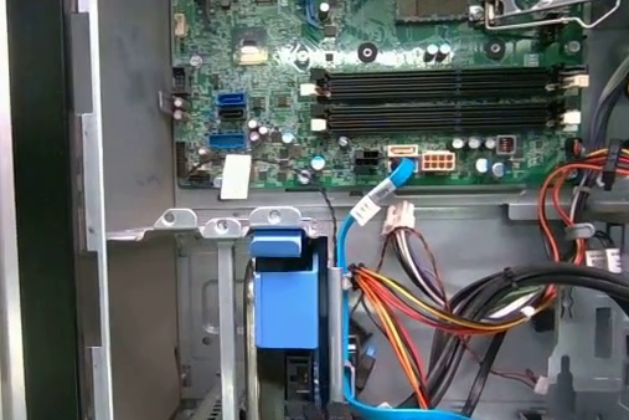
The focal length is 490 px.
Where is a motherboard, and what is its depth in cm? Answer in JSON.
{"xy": [336, 54], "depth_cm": 29.8}
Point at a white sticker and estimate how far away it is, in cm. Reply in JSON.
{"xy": [237, 165], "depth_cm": 25.0}
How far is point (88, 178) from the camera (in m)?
0.16
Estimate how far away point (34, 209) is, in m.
0.16
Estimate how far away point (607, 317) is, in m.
0.25
